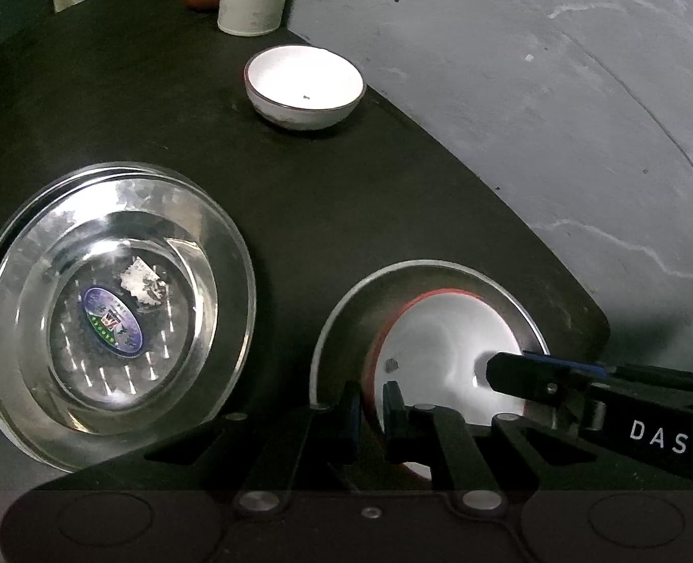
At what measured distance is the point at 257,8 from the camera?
0.284 meters

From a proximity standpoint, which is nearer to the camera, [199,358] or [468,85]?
[199,358]

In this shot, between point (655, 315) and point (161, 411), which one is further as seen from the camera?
point (655, 315)

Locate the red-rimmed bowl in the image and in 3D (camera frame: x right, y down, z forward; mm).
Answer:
(443,341), at (48, 29, 182)

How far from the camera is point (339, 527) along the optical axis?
50 mm

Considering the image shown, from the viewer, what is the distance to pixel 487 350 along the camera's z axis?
0.180m

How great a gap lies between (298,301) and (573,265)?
232mm

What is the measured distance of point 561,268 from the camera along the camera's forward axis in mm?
282

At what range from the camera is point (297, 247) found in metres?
0.228

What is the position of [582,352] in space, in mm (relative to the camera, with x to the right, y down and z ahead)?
(183, 54, 253)

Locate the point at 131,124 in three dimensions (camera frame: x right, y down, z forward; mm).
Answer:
(-163, -118, 235)

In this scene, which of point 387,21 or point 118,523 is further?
point 387,21

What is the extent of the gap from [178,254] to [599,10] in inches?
11.56

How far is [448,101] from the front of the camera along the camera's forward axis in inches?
11.01

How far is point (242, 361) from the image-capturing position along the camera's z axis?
17.7 cm

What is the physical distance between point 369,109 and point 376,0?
0.101 metres

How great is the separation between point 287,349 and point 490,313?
108 mm

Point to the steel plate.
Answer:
(346, 316)

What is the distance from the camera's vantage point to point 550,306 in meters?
0.261
